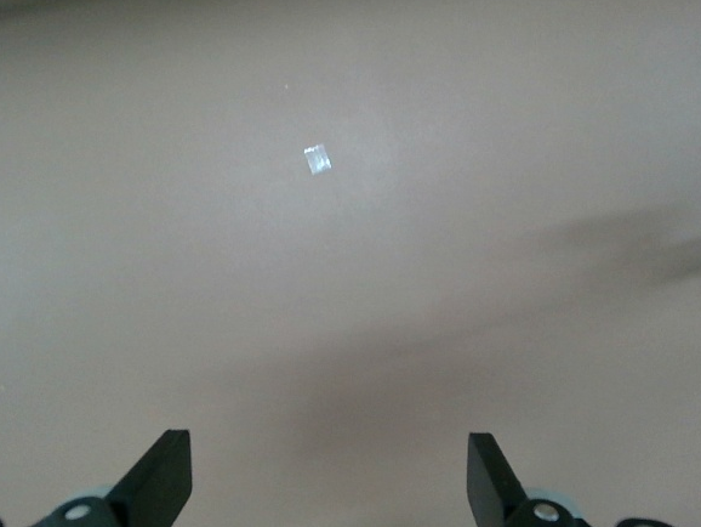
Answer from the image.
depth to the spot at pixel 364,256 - 56.3 centimeters
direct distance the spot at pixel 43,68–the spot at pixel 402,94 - 41.8 centimeters
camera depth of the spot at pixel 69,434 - 58.0 centimeters
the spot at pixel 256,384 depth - 57.4 centimeters
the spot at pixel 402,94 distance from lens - 54.9 centimeters
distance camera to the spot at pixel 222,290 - 56.7 centimeters
